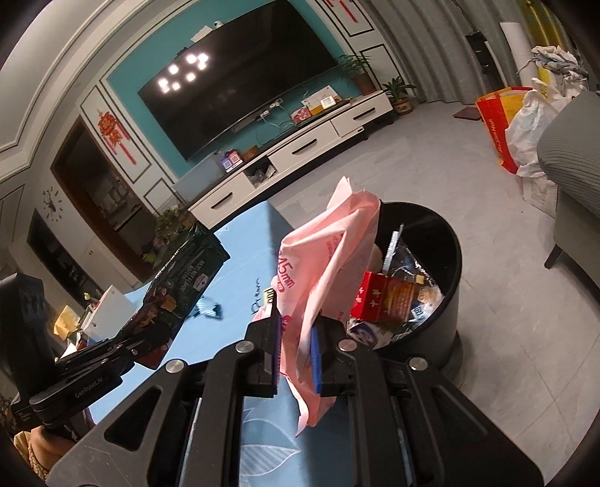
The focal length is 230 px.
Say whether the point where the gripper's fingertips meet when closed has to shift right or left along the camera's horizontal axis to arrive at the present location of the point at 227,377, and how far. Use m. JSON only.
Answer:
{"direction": "left", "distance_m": 0.023}

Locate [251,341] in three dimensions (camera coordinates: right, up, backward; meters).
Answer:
(-0.017, -0.036, -0.080)

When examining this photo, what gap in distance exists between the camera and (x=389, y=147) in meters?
1.458

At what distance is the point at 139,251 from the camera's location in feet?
9.355

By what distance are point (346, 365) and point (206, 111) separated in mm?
2188

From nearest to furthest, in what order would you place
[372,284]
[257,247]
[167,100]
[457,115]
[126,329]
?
[126,329]
[372,284]
[257,247]
[457,115]
[167,100]

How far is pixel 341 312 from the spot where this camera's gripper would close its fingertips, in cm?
3.0

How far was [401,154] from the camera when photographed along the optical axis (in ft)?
4.234

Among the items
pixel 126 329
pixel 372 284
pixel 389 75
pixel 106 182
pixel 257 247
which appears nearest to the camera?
pixel 126 329

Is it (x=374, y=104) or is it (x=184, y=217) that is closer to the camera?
(x=374, y=104)

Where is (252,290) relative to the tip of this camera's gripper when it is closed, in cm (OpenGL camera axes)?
(-6.6, -3.2, -20.3)

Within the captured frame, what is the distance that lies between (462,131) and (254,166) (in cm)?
162.1

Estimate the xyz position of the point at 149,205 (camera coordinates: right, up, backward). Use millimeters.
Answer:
(-1559, 404, -2069)

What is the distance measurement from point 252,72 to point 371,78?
1.128 meters

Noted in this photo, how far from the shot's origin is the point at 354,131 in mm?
1753

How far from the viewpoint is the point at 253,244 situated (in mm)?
447

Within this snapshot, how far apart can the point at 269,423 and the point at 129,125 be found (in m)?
2.539

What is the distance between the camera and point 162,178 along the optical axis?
1.957 m

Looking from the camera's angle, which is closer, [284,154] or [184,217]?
[284,154]

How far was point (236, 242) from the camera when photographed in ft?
1.635

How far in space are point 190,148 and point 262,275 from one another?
1977 mm

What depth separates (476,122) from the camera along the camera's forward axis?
3.485 ft

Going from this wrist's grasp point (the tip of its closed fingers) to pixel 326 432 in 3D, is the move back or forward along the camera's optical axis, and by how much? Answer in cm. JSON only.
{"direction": "forward", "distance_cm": 2.8}

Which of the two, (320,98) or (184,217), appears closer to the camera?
(320,98)

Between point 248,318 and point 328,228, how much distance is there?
0.234 metres

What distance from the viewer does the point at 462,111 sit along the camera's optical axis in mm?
1236

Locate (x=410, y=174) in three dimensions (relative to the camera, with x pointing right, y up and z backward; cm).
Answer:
(60.0, 36.9, -108.2)
